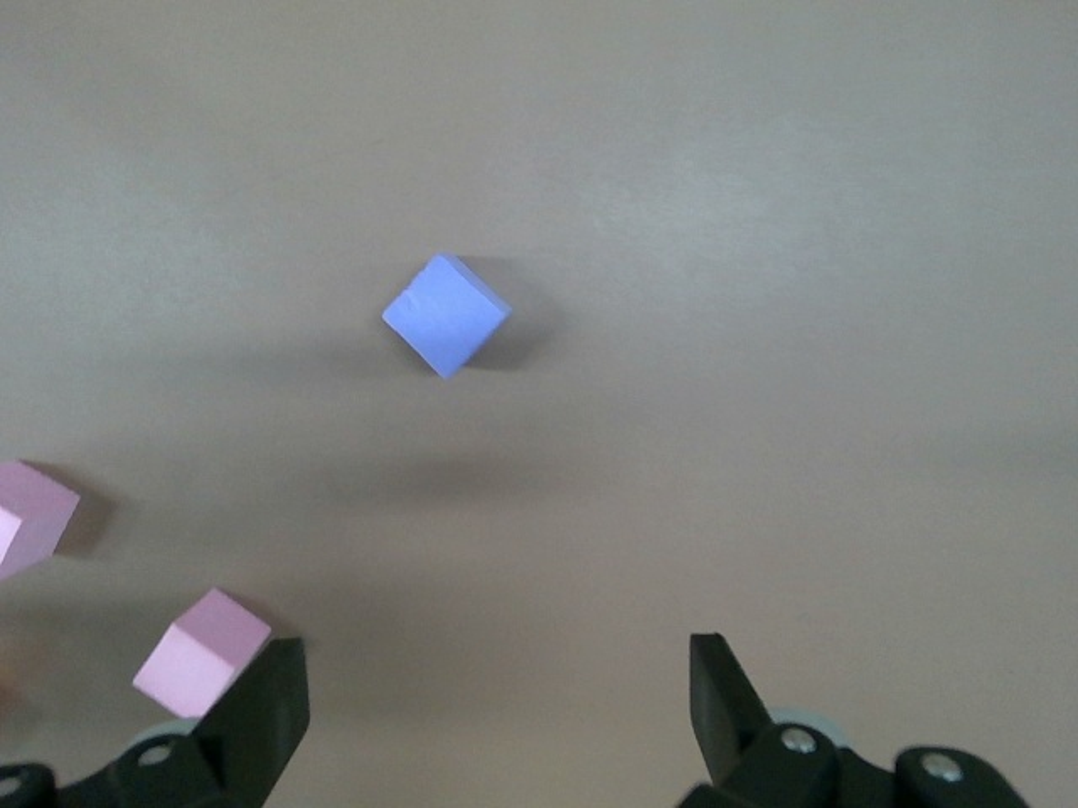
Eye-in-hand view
Quick check: width of the purple block seen at <447, 312>? Roughly is fine. Tell me briefly. Looks like 6 cm.
How far away does the purple block seen at <447, 312> sit from the point where this was shot? Roughly is fine. Answer in a sentence. It's 42 cm away.
